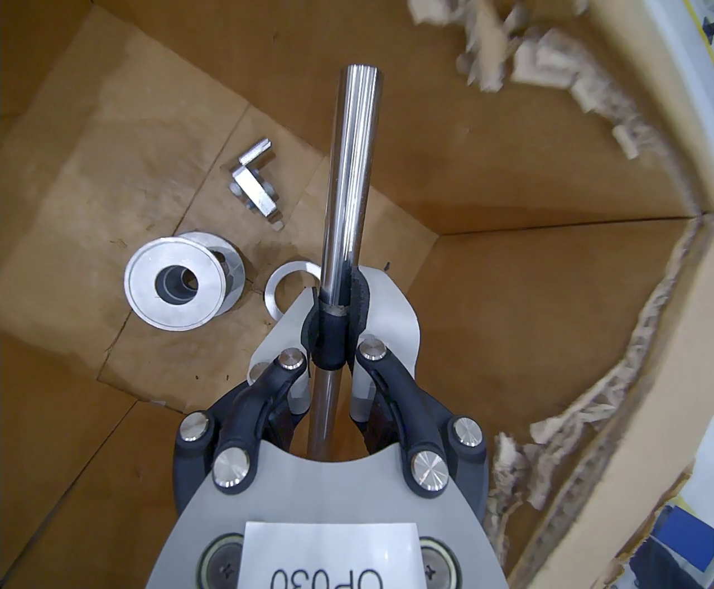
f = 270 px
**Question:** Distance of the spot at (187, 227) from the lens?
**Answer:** 59.4 centimetres

